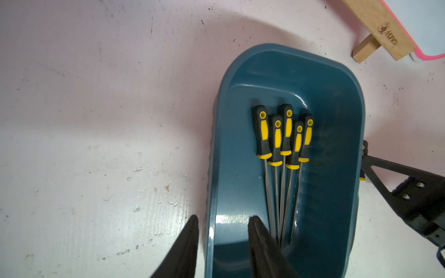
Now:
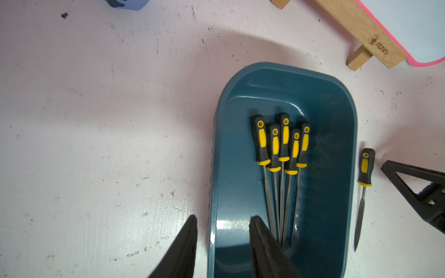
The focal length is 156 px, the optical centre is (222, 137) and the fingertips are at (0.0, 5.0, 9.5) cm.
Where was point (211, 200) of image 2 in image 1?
[210, 196]
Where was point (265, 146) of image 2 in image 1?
[267, 139]
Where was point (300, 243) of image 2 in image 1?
[299, 240]
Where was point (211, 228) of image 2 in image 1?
[210, 225]
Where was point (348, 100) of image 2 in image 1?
[356, 90]
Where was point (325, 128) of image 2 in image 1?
[329, 121]
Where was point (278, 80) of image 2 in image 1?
[283, 67]
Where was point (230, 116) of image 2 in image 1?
[230, 106]
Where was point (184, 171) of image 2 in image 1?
[180, 163]
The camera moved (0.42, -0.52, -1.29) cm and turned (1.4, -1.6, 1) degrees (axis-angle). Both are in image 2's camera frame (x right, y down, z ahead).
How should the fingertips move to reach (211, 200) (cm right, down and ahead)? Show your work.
Match in image 1: (210, 196)
Lens distortion: small
With the camera's turn undone = (210, 196) rotated by (-1.4, 1.6, -1) degrees = (215, 200)
Parallax in x = 215 - 211 = 4 px, too small to triangulate
Depth by eye ≈ 13.0 cm
Right of the camera ≈ -1.0 cm
Down from the camera ≈ 5.0 cm
Offset = (right, down, depth) - fingertips = (-1.0, 5.0, 13.0) - (0.0, 5.0, 9.5) = (-1.0, 0.0, 3.5) cm
If I closed now, would that point be between the fingertips? no
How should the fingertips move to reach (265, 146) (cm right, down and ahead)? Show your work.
Match in image 1: (267, 139)
Lens distortion: small
With the camera's turn undone = (267, 139) rotated by (-1.4, 1.6, -1) degrees = (272, 142)
Parallax in x = 272 - 265 = 7 px, too small to triangulate
Depth by eye ≈ 20.2 cm
Right of the camera = (x - centre x) × depth / focal length = (265 - 222) × 20.2 / 156 = 5.6 cm
Down from the camera = (y - centre y) × depth / focal length = (146 - 137) × 20.2 / 156 = 1.2 cm
Offset = (right, down, depth) - fingertips = (5.6, 1.2, 20.2) - (0.0, 5.0, 9.5) = (5.6, -3.8, 10.7) cm
If I closed now, would that point be between the fingertips? no
